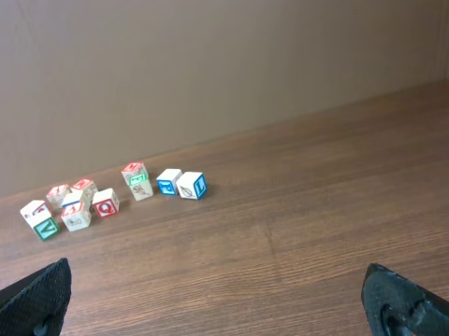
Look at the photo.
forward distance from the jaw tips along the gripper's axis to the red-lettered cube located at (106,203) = 32.4 cm
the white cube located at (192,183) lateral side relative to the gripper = left
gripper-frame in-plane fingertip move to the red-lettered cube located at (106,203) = 17.1 cm left, then 17.2 cm down
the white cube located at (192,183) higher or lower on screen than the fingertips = higher
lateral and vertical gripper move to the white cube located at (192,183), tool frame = 3.8 cm left, then 13.2 cm down
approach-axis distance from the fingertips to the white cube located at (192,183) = 31.6 cm
